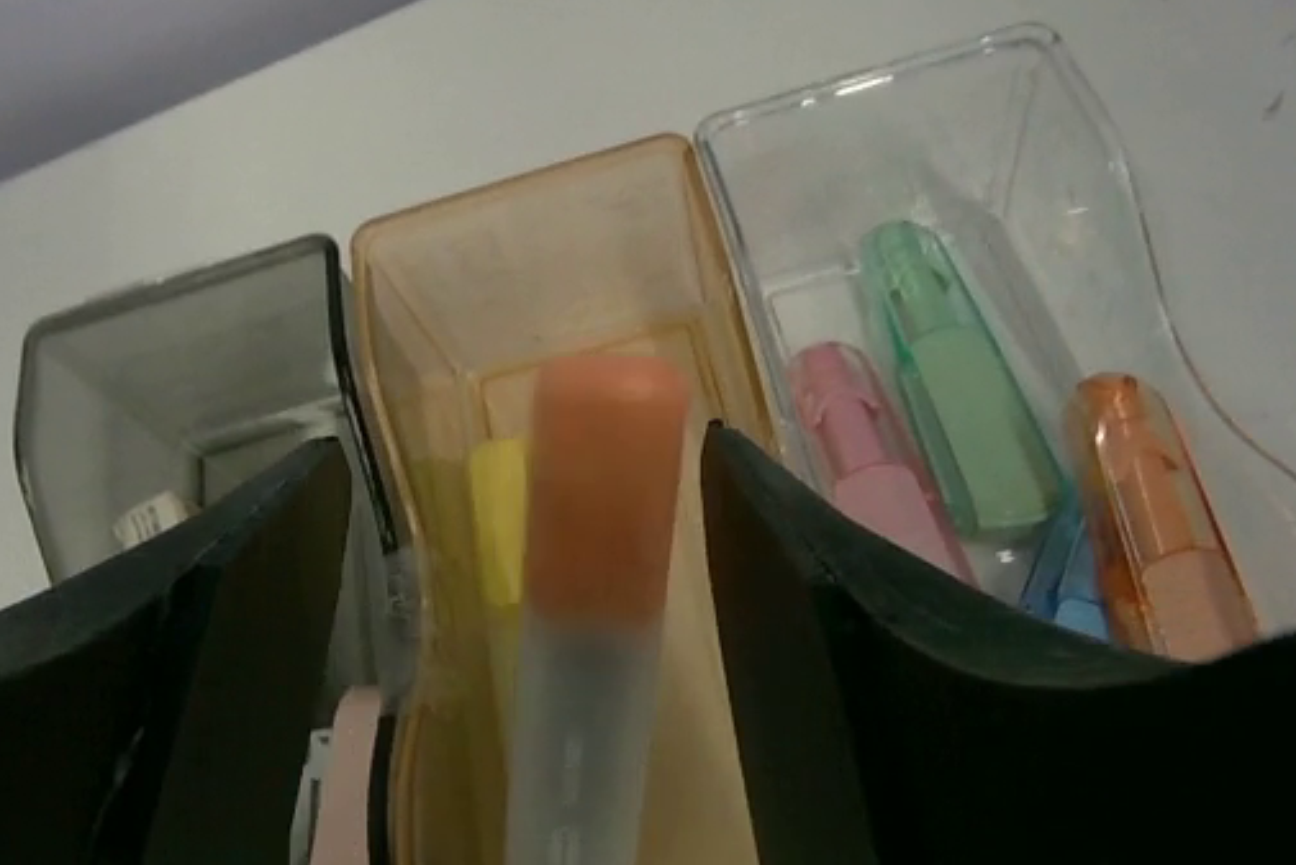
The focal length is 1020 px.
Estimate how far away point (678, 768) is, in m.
0.21
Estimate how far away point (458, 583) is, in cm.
22.3
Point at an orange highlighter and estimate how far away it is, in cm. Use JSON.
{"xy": [1174, 591], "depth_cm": 18.6}
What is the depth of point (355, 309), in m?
0.23
